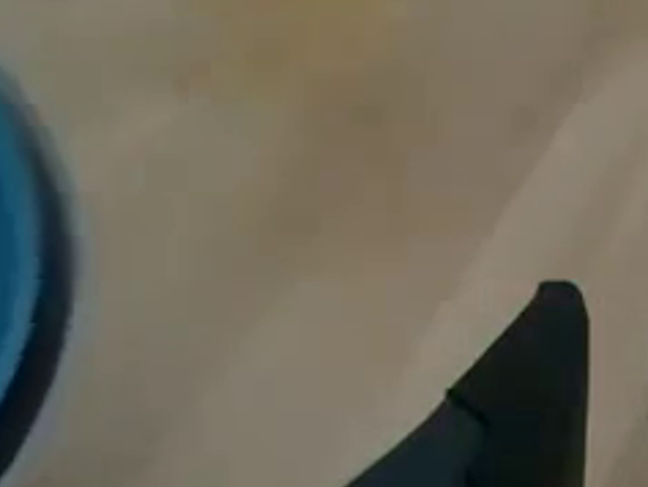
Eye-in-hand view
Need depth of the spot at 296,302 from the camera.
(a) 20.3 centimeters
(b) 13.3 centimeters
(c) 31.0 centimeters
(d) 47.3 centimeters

c

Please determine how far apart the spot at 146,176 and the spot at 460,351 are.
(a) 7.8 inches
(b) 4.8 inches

b

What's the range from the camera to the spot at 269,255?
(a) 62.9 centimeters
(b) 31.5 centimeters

b

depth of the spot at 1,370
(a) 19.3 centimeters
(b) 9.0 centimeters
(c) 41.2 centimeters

a

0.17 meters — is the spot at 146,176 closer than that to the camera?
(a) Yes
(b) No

b

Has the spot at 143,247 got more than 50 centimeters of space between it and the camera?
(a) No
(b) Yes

a

